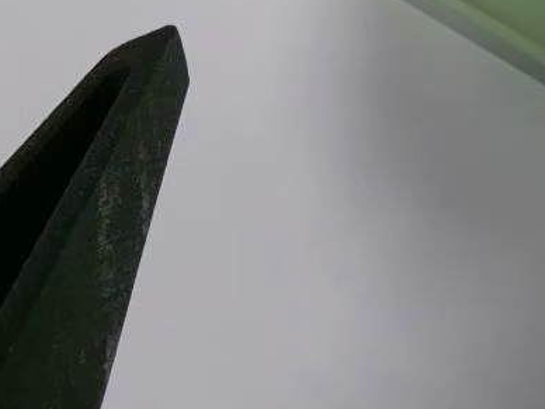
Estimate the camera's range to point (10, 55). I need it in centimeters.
27.6
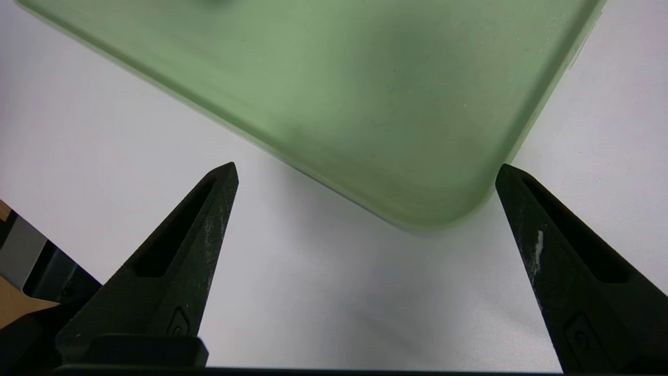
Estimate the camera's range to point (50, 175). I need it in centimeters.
25.4
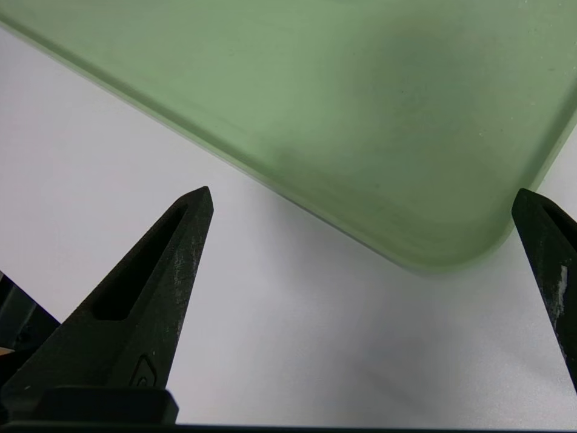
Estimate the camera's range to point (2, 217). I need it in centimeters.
28.4
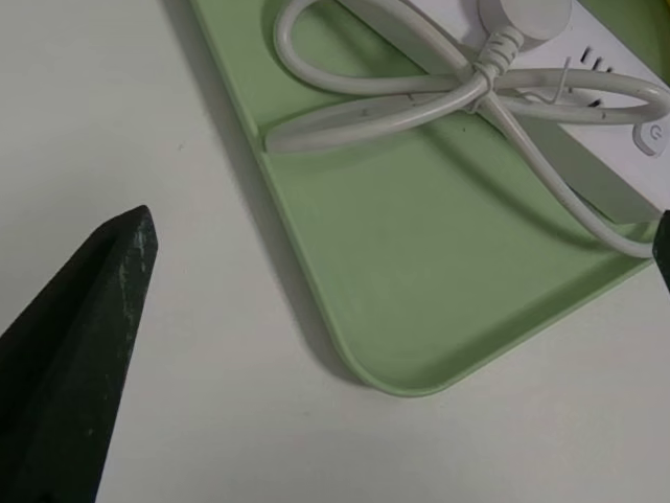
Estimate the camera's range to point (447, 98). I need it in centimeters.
22.2
